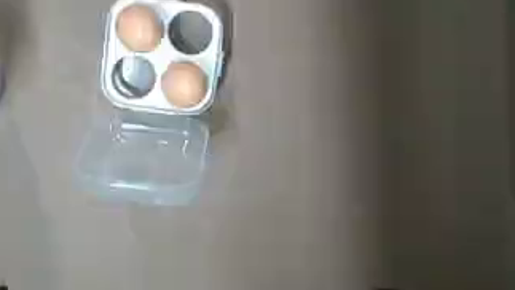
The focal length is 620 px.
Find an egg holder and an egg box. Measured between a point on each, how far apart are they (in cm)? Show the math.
Egg holder: at (131, 74), depth ≈ 58.2 cm
Egg box: at (163, 61), depth ≈ 56.5 cm
Difference in the image plane ≈ 3.3 cm
Depth difference = 58.2 - 56.5 = 1.7 cm
Straight-line distance = √(difference in the image plane² + depth difference²) = √(3.3² + 1.7²) = 3.7 cm
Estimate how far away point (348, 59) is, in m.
0.589
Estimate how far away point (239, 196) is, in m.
0.615
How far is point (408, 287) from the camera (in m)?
0.630
